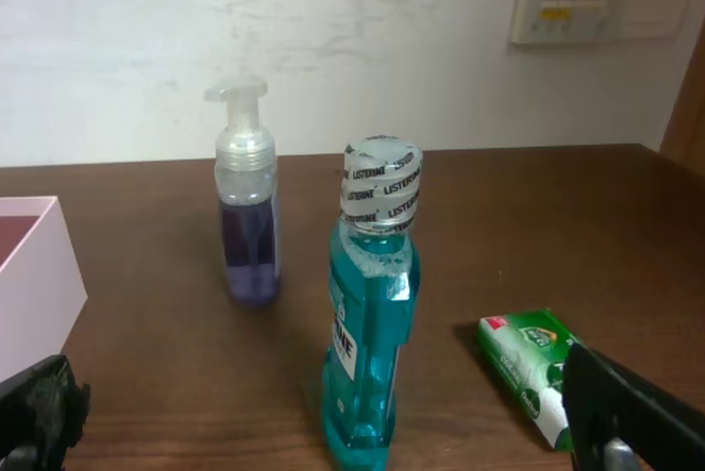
If the image is turned a quarter turn counterclockwise, does the green packet near x=527, y=339 end up higher or lower than the blue mouthwash bottle near x=372, y=252?
(A) lower (B) higher
Answer:
B
If this photo were rotated 180 degrees, which side of the blue mouthwash bottle near x=372, y=252 would the green packet near x=527, y=339 be on: right or left?
(A) right (B) left
Answer:
B
With y growing downward, would a filter keeping objects whose y is greater than the y of the blue mouthwash bottle near x=372, y=252 keep the green packet near x=527, y=339?
(A) yes (B) no
Answer:
A
